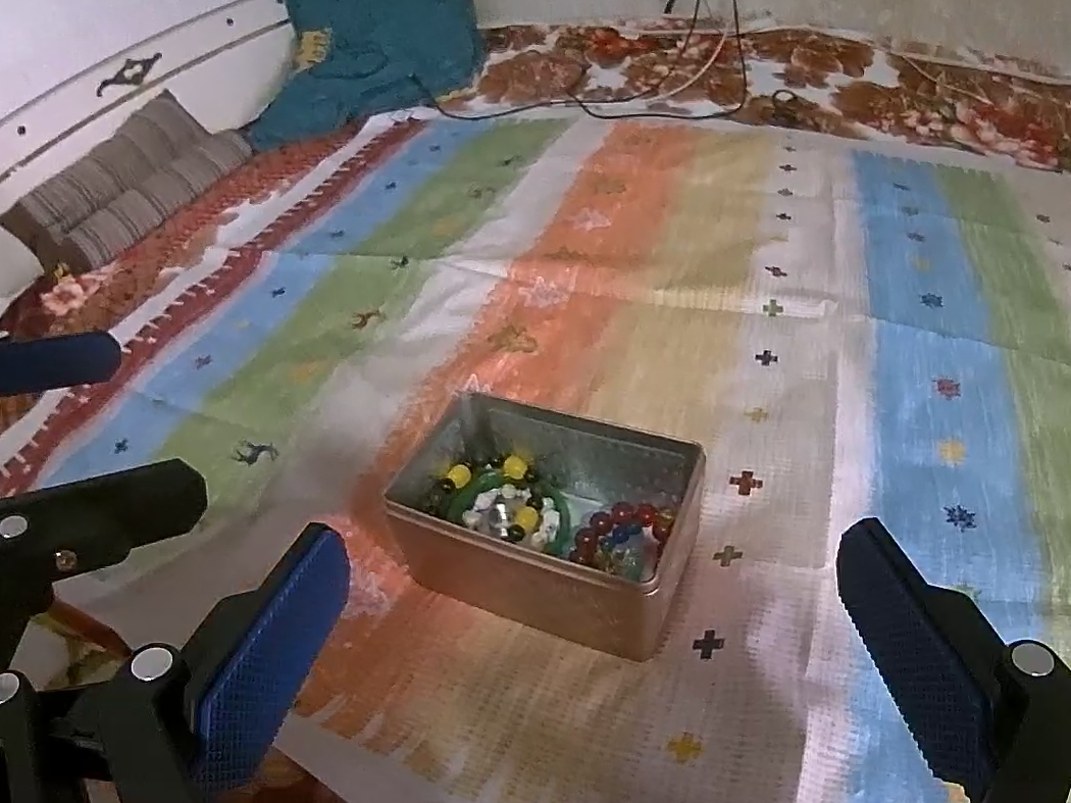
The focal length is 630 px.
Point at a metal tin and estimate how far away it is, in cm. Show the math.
Location: (602, 462)
Opposite edges: (508, 618), (572, 416)
Size in the image = √((572 − 508)² + (618 − 416)²) = 212 px
Real size ≈ 11.1 cm
Distance from the camera = focal length × real size ÷ size in the image = 630 × 11.1 ÷ 212 = 33.0 cm
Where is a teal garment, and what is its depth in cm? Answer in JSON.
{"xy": [398, 11], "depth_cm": 102.3}
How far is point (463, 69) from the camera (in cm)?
99.1
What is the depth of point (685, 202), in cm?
63.4
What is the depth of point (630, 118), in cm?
82.3
